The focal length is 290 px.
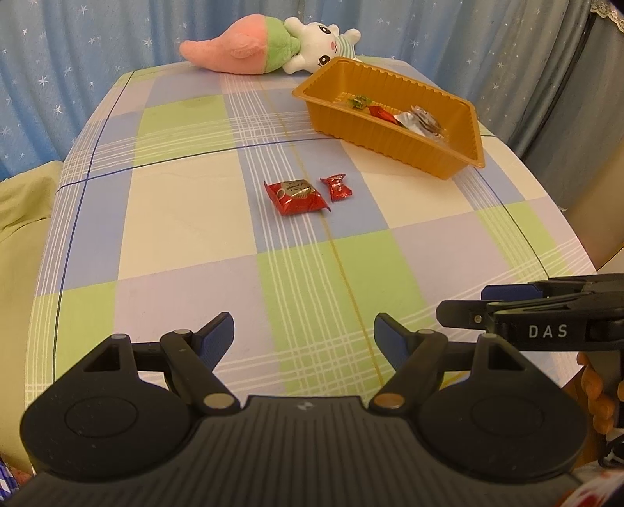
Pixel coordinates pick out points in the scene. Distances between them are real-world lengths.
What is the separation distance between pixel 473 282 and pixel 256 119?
0.383 metres

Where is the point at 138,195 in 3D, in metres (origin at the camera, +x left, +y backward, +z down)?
(0.207, -0.317, -0.065)

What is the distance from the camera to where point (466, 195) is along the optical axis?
0.375 meters

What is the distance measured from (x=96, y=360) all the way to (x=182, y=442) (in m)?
0.047

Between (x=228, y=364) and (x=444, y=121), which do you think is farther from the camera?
(x=444, y=121)

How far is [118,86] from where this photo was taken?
1.640ft

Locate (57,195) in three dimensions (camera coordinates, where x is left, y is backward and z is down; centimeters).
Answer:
(35.7, -30.3, -7.5)

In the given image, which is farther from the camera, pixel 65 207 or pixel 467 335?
pixel 65 207

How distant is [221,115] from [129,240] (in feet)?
0.853

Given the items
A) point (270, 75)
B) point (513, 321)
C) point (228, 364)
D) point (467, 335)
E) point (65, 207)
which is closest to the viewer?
point (513, 321)

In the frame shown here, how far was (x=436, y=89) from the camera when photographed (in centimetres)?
43.3

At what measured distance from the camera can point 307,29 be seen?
0.475m

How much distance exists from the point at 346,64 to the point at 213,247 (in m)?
0.417

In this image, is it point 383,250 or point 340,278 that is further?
point 383,250

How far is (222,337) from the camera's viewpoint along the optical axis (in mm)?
122

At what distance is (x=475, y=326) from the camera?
15.6 centimetres

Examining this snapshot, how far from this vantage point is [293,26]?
1.532ft

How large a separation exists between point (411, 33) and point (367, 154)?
2.409 feet

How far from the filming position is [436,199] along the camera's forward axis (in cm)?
36.2

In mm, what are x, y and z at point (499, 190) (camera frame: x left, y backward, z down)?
(-319, -395, -93)

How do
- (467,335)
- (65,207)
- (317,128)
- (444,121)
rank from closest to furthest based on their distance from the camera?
(467,335), (65,207), (317,128), (444,121)

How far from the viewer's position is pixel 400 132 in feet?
1.086

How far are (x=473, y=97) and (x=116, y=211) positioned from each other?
1.383 metres
